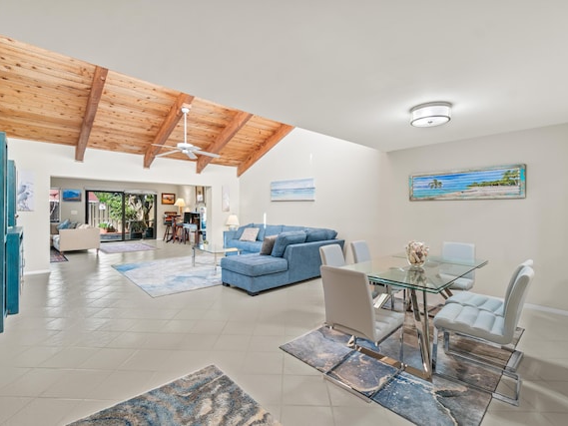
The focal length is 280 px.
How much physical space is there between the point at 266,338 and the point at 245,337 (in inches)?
8.2

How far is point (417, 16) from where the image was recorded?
1.53 metres

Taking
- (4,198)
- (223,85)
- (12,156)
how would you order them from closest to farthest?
(223,85) < (4,198) < (12,156)

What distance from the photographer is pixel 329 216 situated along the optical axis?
5979 millimetres

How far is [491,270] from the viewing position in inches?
153

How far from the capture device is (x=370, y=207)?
526 centimetres

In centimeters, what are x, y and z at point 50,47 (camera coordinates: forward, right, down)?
(182, -152, -108)

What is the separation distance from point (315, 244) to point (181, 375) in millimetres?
3195

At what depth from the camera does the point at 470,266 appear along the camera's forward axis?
2739 millimetres

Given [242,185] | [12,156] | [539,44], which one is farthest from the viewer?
[242,185]

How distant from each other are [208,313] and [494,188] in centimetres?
417

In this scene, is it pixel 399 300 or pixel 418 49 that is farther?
pixel 399 300

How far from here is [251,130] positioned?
6.92 m

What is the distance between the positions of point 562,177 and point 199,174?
748 centimetres

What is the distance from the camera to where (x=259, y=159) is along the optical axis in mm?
7895

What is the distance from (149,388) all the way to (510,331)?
2524 mm

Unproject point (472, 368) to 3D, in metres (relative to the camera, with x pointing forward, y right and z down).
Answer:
(2.24, 1.52, 1.26)

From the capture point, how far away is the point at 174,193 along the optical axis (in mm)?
11793

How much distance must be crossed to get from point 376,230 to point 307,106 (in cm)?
309

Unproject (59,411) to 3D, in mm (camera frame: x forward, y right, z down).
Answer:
(1743, -1400, 1239)

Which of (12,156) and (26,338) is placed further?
(12,156)

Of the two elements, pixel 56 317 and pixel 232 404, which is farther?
pixel 56 317

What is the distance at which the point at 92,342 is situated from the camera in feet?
8.69
